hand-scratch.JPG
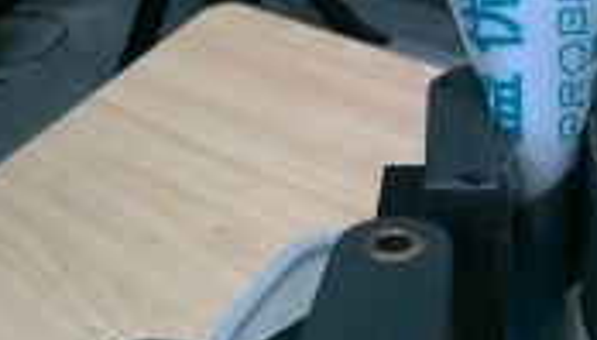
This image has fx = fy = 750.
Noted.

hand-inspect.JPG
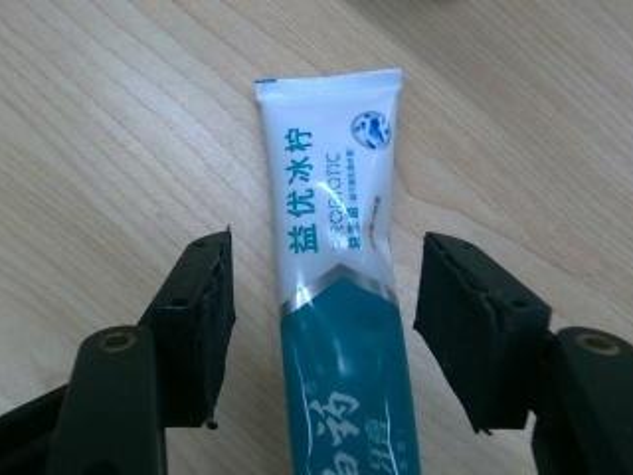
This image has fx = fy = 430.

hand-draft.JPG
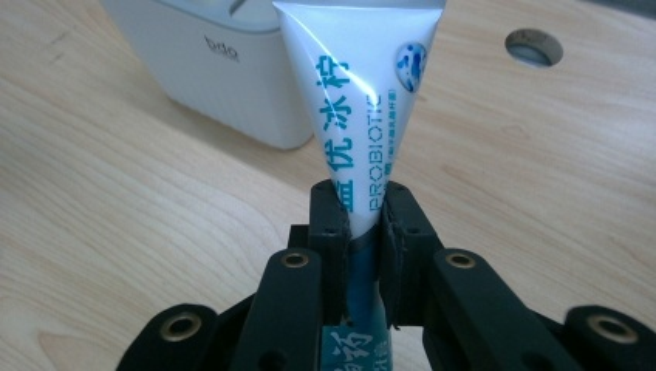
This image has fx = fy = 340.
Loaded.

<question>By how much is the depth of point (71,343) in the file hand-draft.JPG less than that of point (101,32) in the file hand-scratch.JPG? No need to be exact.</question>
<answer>1.5 metres.</answer>
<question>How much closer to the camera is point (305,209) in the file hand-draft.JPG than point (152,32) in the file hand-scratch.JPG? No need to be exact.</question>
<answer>1.3 metres.</answer>
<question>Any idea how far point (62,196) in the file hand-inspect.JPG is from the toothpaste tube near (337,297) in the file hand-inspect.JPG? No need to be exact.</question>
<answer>~0.1 metres.</answer>
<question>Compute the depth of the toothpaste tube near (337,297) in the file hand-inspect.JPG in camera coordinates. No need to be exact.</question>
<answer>~0.1 metres.</answer>
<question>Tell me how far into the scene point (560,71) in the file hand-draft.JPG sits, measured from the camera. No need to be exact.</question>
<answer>~0.3 metres.</answer>
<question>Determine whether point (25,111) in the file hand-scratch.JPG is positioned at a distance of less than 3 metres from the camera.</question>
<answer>Yes.</answer>
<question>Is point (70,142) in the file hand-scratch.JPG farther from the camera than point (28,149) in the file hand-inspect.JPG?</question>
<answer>Yes.</answer>
